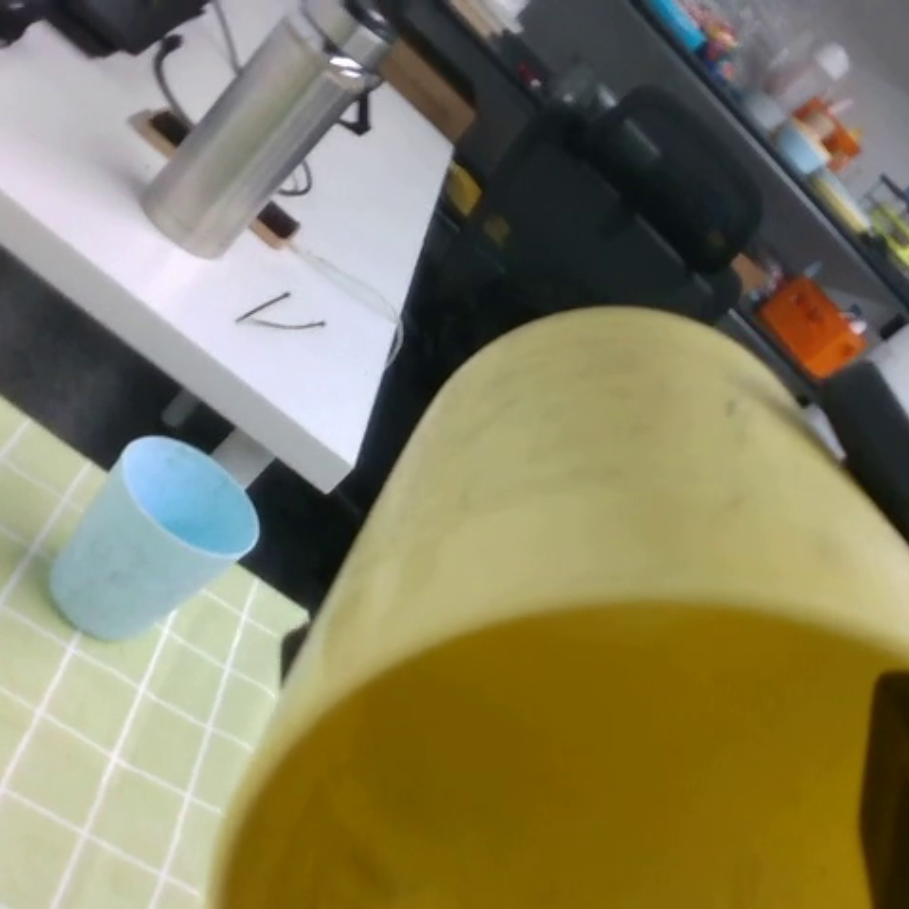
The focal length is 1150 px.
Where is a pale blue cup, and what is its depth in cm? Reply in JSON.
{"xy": [144, 540], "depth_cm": 70.9}
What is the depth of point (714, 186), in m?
2.098
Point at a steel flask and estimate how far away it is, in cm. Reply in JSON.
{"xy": [258, 124], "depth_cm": 105.8}
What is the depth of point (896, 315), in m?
3.148
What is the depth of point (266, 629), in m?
0.954
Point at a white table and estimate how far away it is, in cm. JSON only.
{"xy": [99, 228], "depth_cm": 103.7}
